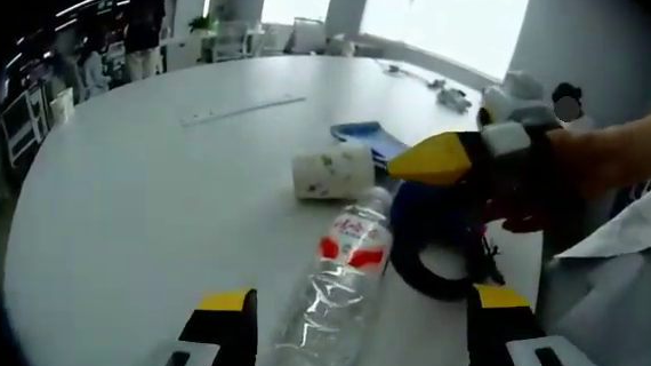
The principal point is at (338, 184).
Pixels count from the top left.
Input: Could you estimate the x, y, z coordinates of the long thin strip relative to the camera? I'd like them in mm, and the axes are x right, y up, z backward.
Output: (-232, 158, -436)
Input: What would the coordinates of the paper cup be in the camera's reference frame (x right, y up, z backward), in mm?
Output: (-23, 16, -241)
